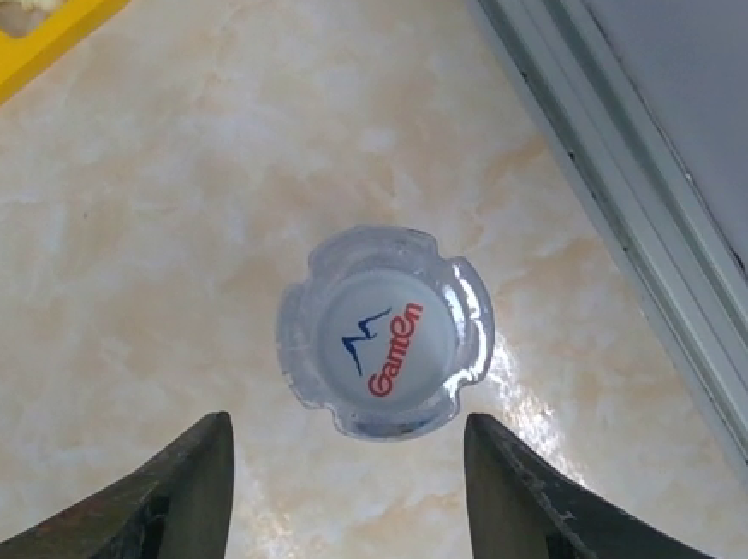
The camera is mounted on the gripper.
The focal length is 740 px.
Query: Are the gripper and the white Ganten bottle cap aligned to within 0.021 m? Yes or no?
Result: yes
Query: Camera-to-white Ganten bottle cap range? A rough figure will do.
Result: approximately 0.16 m
